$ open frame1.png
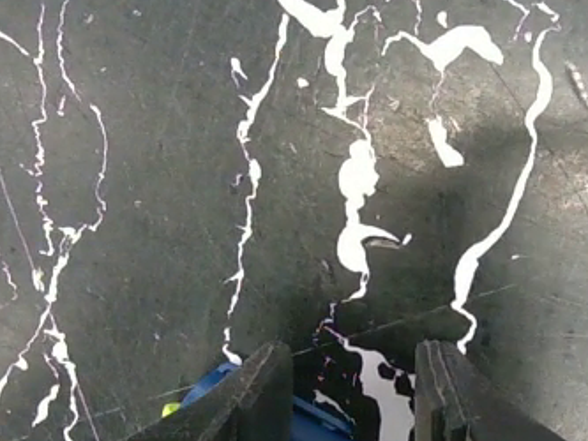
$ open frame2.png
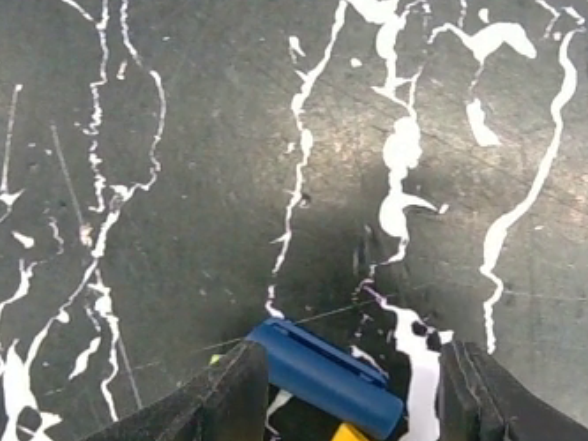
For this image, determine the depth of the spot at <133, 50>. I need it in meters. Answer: 0.174
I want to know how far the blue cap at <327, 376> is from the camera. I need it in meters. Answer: 0.163
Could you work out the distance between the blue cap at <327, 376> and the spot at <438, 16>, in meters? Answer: 0.089
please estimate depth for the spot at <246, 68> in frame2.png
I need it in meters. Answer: 0.171
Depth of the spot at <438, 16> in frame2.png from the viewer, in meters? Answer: 0.165
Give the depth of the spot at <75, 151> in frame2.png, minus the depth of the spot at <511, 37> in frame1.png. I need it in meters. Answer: 0.034
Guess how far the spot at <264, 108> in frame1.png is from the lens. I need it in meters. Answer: 0.156
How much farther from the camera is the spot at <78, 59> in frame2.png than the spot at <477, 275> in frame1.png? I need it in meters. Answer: 0.030
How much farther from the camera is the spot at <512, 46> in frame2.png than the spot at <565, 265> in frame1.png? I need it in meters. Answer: 0.022
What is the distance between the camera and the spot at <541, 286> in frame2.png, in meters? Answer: 0.163
